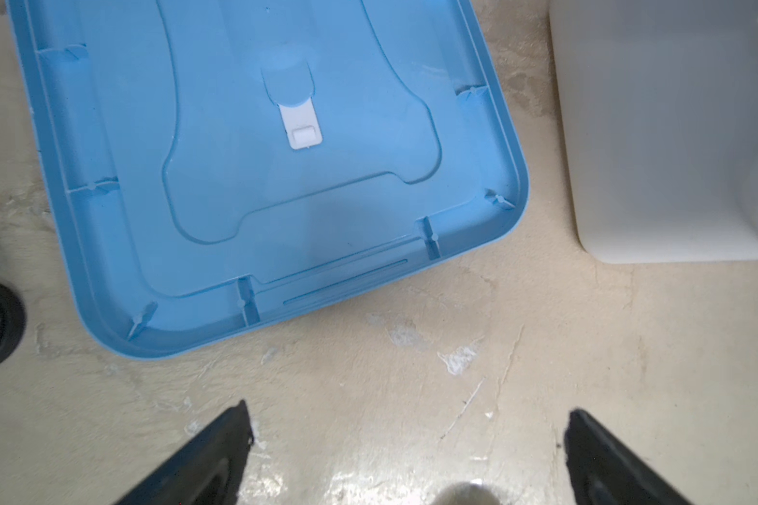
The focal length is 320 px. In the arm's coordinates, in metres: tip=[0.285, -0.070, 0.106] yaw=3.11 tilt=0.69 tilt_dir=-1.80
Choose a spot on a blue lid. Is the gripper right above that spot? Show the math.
Blue lid: pixel (262, 164)
Going straight down, the gripper lands at: (376, 376)
Gap right in the image: about -0.068 m
Gap up in the image: about 0.110 m
Image right, in the arm's axes = (cos(yaw), sin(yaw)) = (cos(3.11), sin(3.11)) = (-1.000, 0.032)
Image up, in the arm's axes = (-sin(yaw), cos(yaw)) = (-0.032, -1.000)
Move = gap right * image right + gap up * image up = -0.068 * (-1.000, 0.032) + 0.110 * (-0.032, -1.000) = (0.064, -0.112) m
New position = tip + move = (0.285, -0.070) + (0.064, -0.112) = (0.349, -0.182) m
Distance to move = sqrt(0.064^2 + (-0.112)^2) = 0.129 m
Lined up (within 0.02 m)? 0.129 >= 0.02, so no
